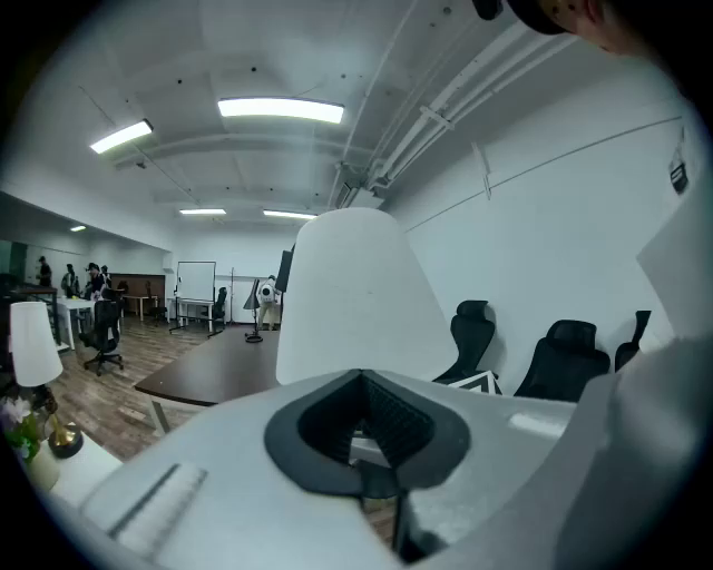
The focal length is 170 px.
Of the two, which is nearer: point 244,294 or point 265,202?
point 265,202

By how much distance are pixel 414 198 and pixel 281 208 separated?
3.085 metres

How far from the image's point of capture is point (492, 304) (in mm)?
1153

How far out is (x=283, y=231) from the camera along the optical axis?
4.502 meters

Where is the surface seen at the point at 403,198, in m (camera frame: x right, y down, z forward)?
(0.720, -1.388, 2.432)

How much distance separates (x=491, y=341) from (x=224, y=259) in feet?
18.640

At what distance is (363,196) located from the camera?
2.617 metres

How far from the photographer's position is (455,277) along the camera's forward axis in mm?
1556

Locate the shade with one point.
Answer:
[350,295]

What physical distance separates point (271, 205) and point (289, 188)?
64.9 centimetres

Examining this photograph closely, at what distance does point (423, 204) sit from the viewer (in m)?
1.985

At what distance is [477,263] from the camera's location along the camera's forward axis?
131.0 cm

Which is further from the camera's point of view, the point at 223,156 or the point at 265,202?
the point at 265,202

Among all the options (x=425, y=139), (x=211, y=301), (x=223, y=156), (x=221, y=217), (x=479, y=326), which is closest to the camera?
(x=479, y=326)

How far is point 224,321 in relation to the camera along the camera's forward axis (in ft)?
12.926

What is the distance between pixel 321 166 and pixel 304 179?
56.9cm

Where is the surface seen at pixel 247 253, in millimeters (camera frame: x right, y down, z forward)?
(-3082, -924, 4163)

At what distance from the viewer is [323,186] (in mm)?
3184
